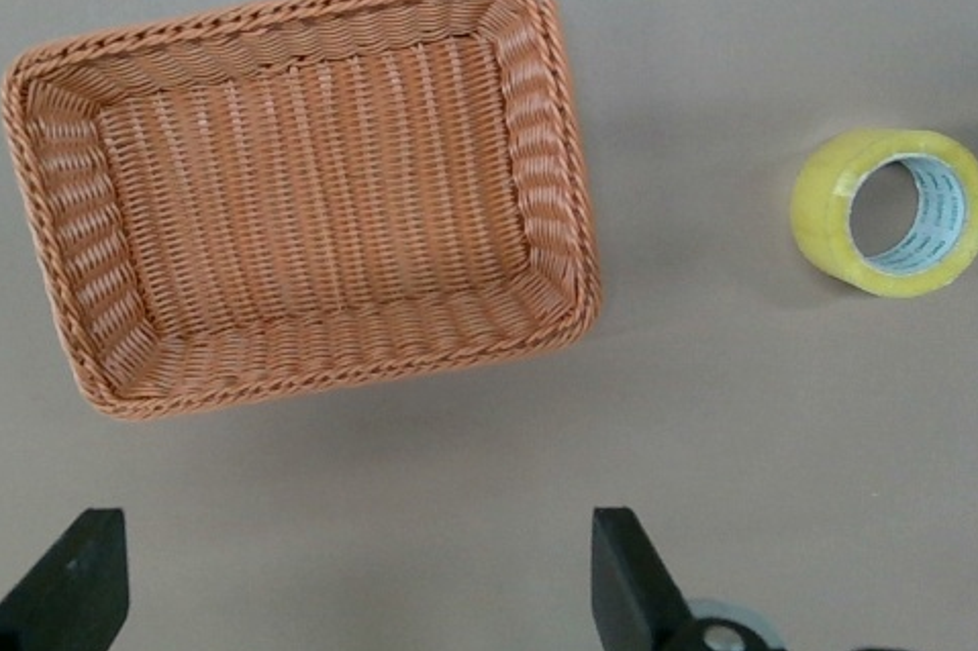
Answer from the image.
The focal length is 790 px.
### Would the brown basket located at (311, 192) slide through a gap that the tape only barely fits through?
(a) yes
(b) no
b

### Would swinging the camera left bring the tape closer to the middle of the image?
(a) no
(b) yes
a

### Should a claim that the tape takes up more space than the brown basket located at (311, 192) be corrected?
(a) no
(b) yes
b

